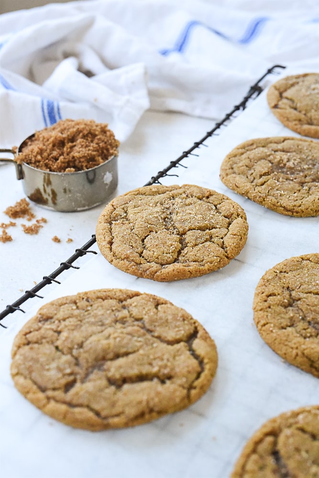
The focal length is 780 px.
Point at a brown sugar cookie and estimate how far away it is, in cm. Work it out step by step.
Location: (111, 359)
Opposite edges: (12, 360), (216, 357)
Apparent size = √((216 − 12)² + (360 − 357)²) = 204 px
Actual size ≈ 8.8 cm
Distance = focal length × actual size ÷ apparent size = 780 × 8.8 ÷ 204 = 33.6 cm
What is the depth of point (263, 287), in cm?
36.9
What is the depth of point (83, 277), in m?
0.38
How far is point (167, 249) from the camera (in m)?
0.39
